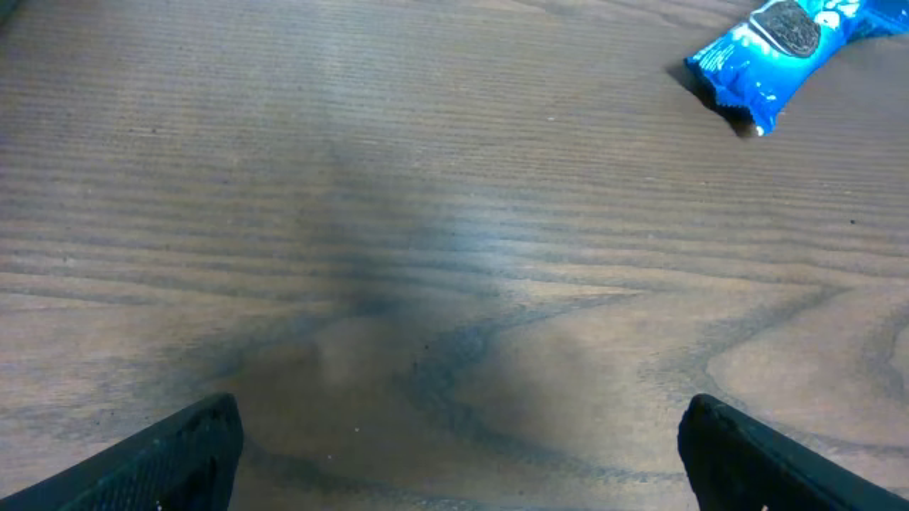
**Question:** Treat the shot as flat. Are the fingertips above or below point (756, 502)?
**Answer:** Above.

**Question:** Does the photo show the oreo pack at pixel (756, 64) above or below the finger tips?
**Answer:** Above.

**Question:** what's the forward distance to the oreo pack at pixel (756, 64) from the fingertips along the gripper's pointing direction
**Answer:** Approximately 20.1 centimeters.

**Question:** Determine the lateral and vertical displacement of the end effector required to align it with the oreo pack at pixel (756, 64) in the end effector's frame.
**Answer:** 16.4 centimeters to the right, 5.7 centimeters up.

